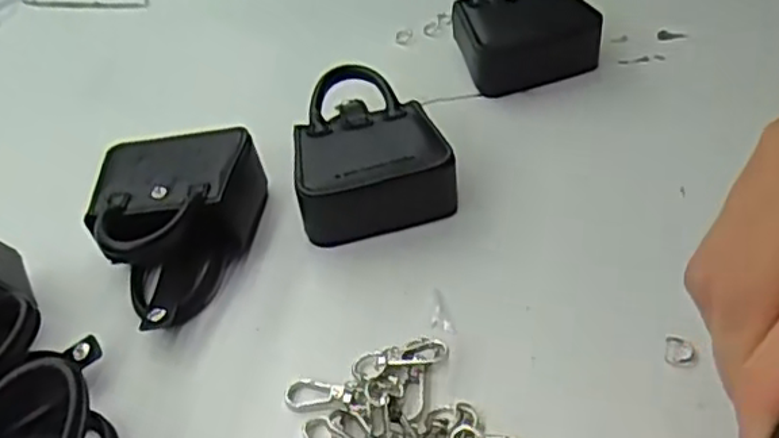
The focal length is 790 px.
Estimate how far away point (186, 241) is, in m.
0.353
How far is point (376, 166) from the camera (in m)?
0.387
